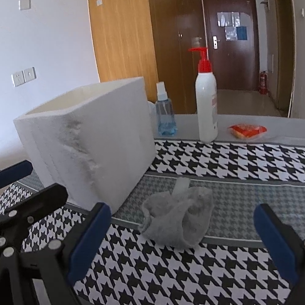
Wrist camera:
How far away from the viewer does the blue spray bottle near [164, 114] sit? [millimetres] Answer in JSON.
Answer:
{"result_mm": 412}
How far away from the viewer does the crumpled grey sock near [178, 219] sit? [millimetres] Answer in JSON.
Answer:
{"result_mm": 185}
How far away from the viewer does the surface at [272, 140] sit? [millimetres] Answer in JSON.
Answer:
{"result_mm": 333}
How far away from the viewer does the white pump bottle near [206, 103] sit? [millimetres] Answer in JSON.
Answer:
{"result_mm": 331}
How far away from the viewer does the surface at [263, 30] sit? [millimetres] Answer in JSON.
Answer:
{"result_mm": 2423}
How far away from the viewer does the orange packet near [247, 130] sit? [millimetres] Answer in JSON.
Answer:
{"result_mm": 344}
